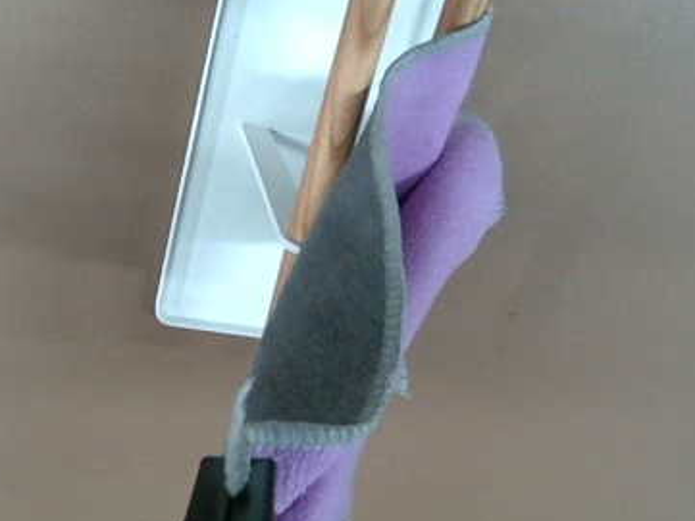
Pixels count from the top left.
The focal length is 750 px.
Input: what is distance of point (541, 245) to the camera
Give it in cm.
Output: 45.2
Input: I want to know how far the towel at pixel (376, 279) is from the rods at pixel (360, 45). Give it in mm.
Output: 101
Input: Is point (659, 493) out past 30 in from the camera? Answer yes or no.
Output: No.
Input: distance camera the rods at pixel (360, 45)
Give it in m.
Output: 0.242
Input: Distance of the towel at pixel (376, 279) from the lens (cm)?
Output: 17.3
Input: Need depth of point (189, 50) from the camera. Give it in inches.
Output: 14.0
